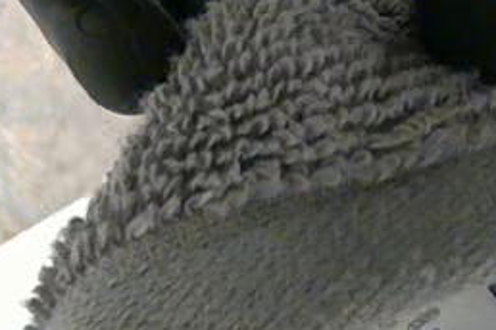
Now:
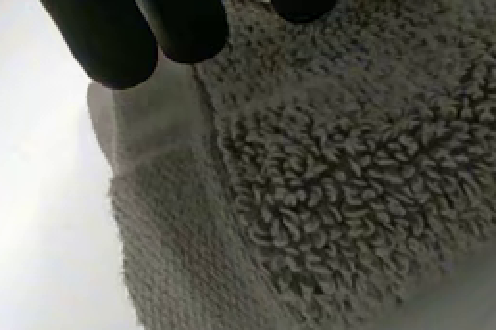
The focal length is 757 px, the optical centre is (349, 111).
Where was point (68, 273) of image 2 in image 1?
out of view
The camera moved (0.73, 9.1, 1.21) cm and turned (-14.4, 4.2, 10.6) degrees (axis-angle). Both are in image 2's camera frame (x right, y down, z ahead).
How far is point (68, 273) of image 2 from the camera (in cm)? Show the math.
Match in image 1: out of view, so can't triangulate
Depth ≈ 19.6 cm
